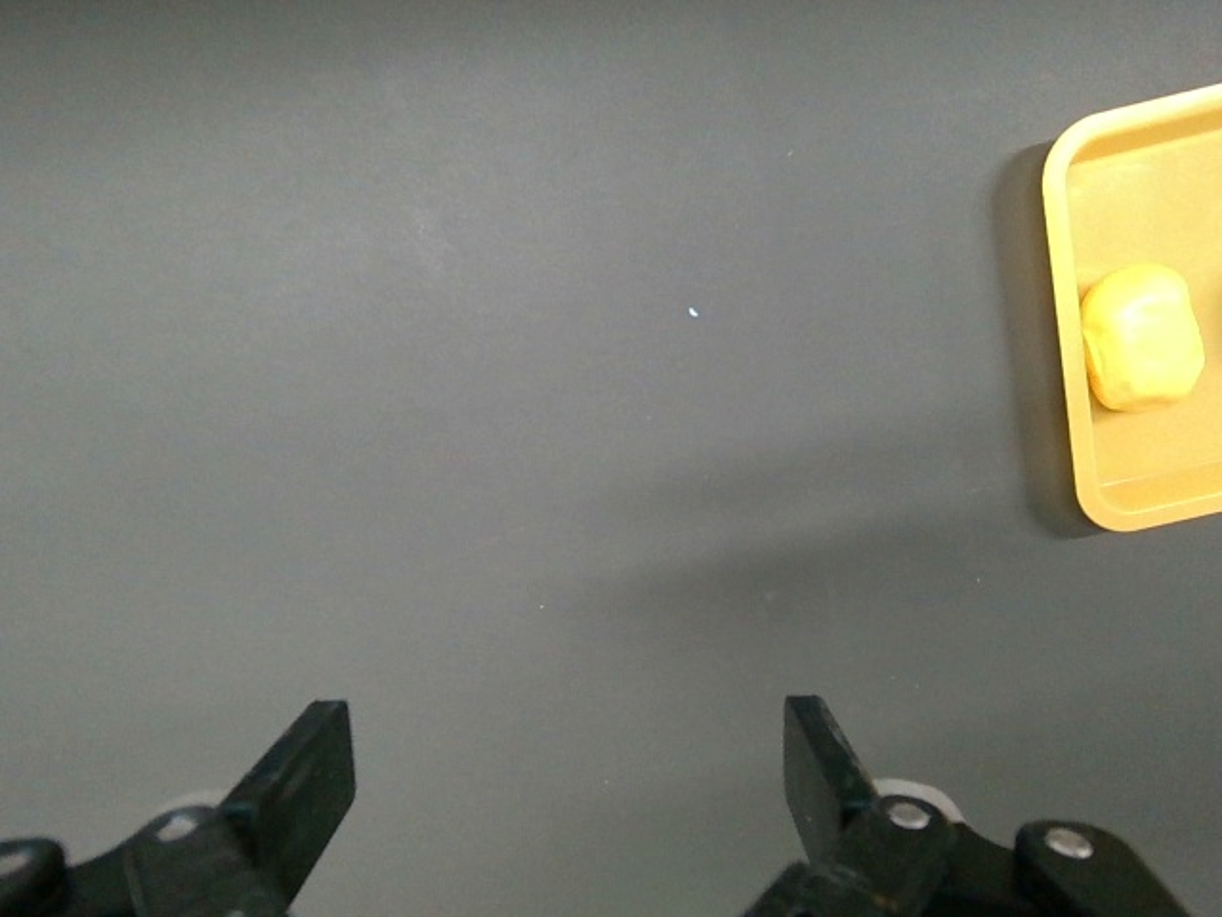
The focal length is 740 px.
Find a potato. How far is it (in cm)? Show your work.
Pixel: (1142, 337)
Edges: (1132, 264), (1152, 404)
Size in pixels = √((1152 - 1132)² + (404 - 264)²) = 141 px
Physical size ≈ 8.7 cm
Depth = focal length · physical size / size in pixels = 740 · 8.7 / 141 = 45.7 cm
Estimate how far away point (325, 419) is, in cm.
49.1
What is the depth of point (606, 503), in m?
0.506
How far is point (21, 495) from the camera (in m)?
0.497
